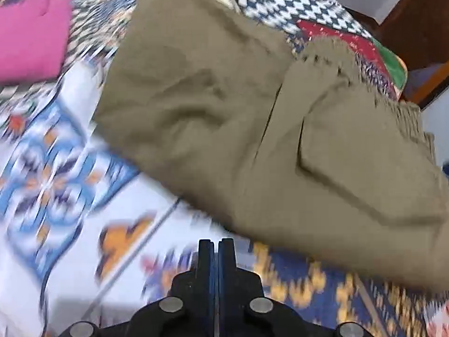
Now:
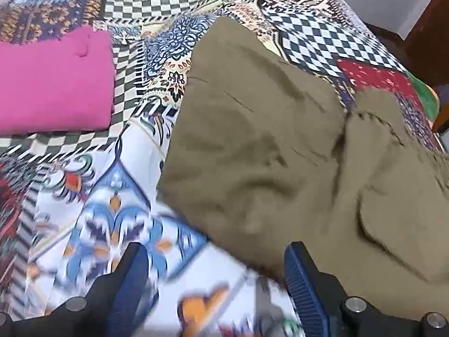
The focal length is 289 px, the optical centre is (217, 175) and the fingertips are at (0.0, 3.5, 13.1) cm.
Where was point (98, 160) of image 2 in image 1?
[43, 102]
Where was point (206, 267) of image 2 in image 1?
[133, 198]
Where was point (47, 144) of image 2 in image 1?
out of view
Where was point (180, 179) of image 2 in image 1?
[113, 111]
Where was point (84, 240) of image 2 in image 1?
[16, 173]
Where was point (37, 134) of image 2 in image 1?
out of view
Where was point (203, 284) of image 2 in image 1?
[129, 215]
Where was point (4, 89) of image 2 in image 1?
out of view
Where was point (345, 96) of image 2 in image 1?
[300, 48]
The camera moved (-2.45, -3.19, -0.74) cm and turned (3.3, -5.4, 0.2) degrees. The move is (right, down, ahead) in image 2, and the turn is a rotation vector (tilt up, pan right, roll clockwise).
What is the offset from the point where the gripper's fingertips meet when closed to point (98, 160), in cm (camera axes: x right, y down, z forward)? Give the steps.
In image 1: (43, 102)
Lens distortion: too large to triangulate
Depth by eye ≈ 21.3 cm
Right of the camera ≈ -9.3 cm
Down from the camera ≈ -1.2 cm
From the fingertips = (right, down, depth) − fingertips = (-9.3, -1.2, 21.3) − (0.0, 3.5, 13.1) = (-9.3, -4.7, 8.2) cm
Between the fingers? no
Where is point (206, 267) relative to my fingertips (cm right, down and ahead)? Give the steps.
In image 1: (133, 198)
Lens distortion: small
With the camera's turn undone = (133, 198) rotated by (-3.3, 5.4, -0.2) degrees = (162, 214)
Shift in y = 214 − 267 = -53 px
Pixels from centre = 214 − 175 = 39 px
Depth = (focal length × move down − pixels from centre × move ahead) ÷ shift = (289 × (-3.19) − 39 × (-0.74)) ÷ (-53) = (-921.91 − (-28.86)) ÷ (-53) = -893.05 ÷ (-53) = 16.8 cm
Right of the camera ≈ -0.6 cm
Down from the camera ≈ 5.6 cm
From the fingertips = (right, down, depth) − fingertips = (-0.6, 5.6, 16.8) − (0.0, 3.5, 13.1) = (-0.6, 2.1, 3.7) cm
Between the fingers? no
